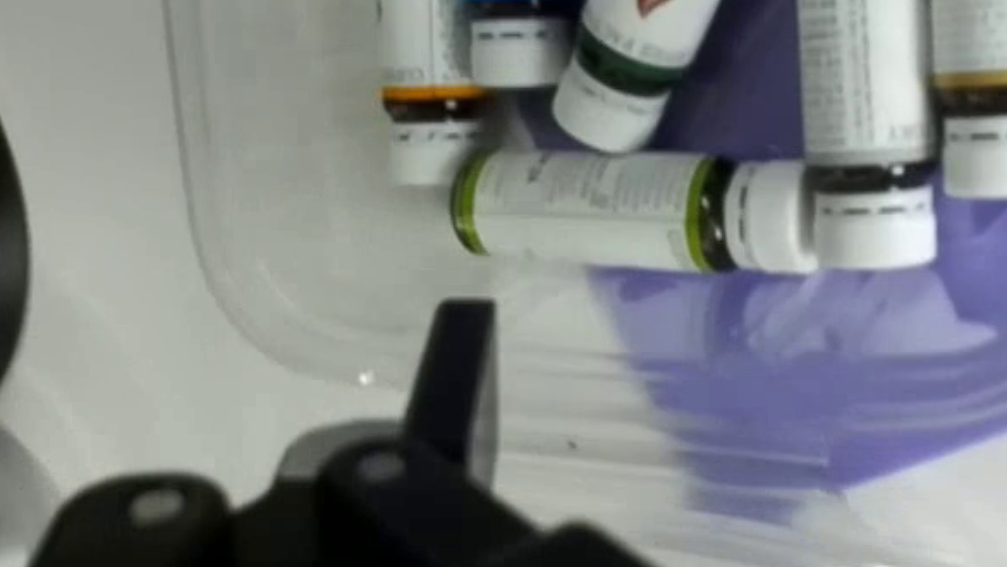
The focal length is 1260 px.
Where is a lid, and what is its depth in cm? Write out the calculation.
Position in the image: (870, 224)
Endpoints: (812, 234), (936, 224)
Size in the image = √((936 - 812)² + (234 - 224)²) = 124 px
True size ≈ 2.2 cm
Depth = focal length × true size / size in the image = 1260 × 2.2 / 124 = 22.4 cm
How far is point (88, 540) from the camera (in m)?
0.103
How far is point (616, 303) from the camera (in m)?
0.280
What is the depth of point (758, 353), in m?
0.265
